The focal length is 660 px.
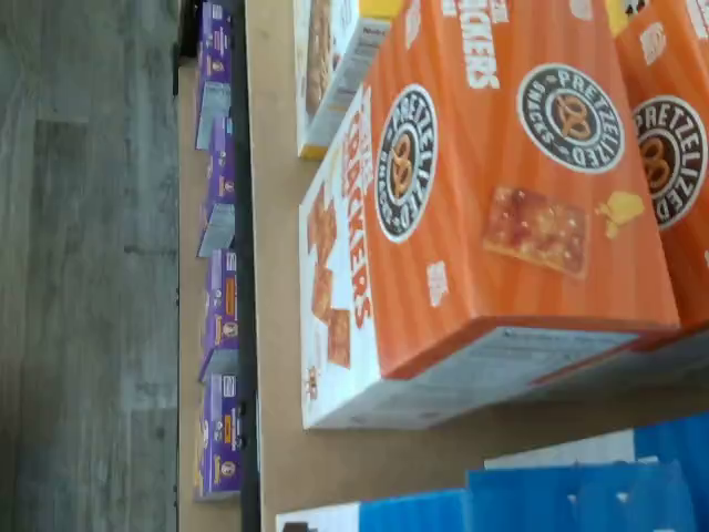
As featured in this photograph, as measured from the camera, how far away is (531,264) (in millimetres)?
195

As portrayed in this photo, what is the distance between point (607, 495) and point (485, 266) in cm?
6.8

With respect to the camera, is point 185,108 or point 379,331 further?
point 185,108

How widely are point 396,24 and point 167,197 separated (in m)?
0.98

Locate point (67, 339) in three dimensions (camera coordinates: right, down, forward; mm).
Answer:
(-458, 95, 1036)

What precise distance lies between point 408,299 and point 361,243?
57 millimetres

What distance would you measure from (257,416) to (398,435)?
8.1 cm

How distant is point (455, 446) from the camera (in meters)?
0.40

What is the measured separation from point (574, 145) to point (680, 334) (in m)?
0.11

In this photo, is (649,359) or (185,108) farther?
(185,108)

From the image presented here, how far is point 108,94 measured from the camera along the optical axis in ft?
3.96

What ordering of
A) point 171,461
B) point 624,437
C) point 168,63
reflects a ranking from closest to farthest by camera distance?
point 624,437
point 171,461
point 168,63

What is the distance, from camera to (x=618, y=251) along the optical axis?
0.21 meters

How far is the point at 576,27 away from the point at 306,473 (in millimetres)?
255

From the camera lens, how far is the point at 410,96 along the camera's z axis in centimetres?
24.1

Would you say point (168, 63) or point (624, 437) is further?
point (168, 63)

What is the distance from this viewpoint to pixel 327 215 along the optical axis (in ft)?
1.12

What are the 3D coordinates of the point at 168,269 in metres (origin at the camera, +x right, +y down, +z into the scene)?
(-0.329, -0.014, 1.127)

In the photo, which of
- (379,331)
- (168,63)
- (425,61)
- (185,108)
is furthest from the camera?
(168,63)

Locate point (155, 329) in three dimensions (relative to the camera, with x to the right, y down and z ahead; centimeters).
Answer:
(-33.7, 8.3, 108.5)

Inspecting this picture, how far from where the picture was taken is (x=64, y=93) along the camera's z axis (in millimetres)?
1182

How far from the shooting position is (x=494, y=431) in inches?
15.93

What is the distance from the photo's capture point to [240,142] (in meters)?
0.47
